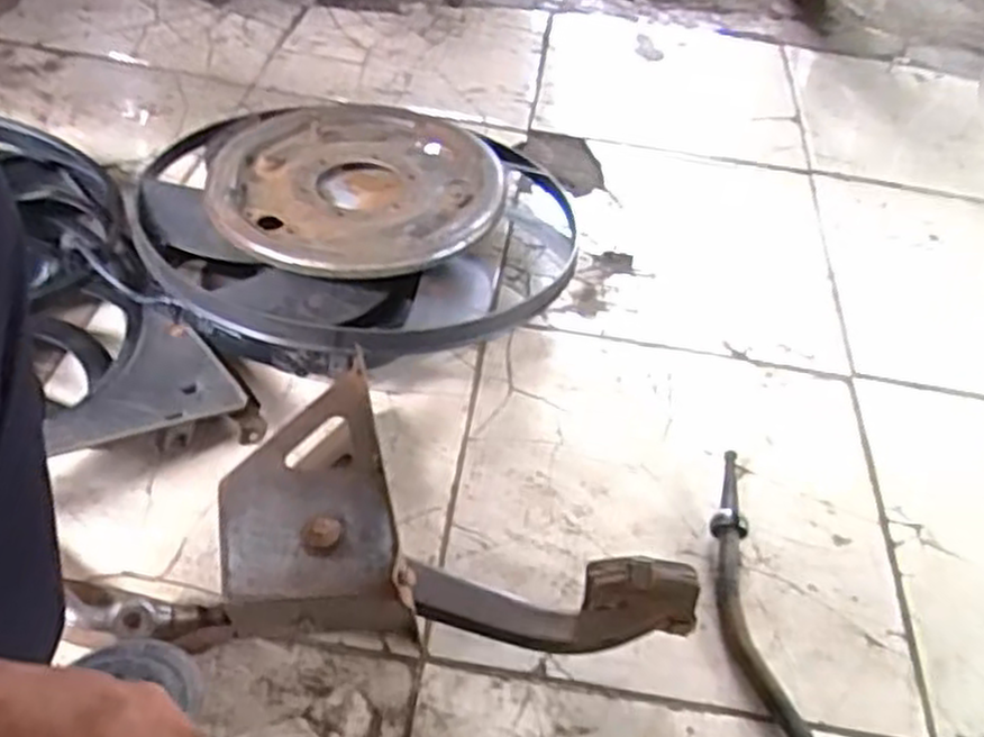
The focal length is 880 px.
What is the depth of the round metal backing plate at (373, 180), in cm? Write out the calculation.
Opposite edges: (204, 191), (507, 191)
True size ≈ 32.0 cm
Size in the image = 507 − 204 = 303 px
Distance from the camera = focal length × true size / size in the image = 880 × 32.0 / 303 = 92.9 cm
